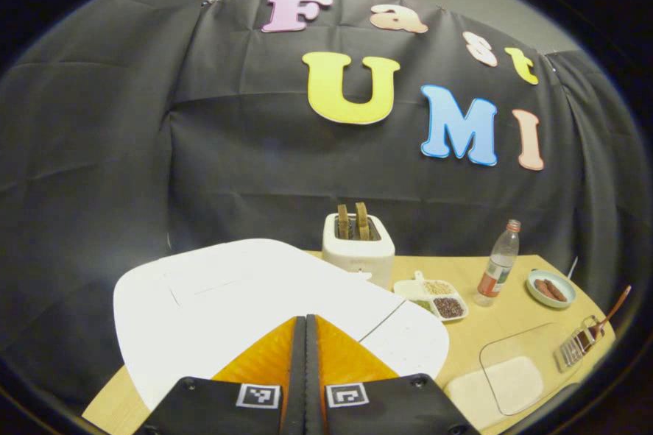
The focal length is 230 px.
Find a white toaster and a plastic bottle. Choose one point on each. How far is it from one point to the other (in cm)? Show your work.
White toaster: at (361, 256), depth ~ 39.9 cm
Plastic bottle: at (492, 285), depth ~ 39.2 cm
Gap in the image plane ~ 35.5 cm
Depth gap = 39.9 - 39.2 = 0.7 cm
Total distance = sqrt(gap in the image plane**2 + depth gap**2) = sqrt(35.5**2 + 0.7**2) = 35.5 cm
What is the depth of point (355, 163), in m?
0.741
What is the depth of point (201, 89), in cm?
72.6
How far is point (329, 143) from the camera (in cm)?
72.8
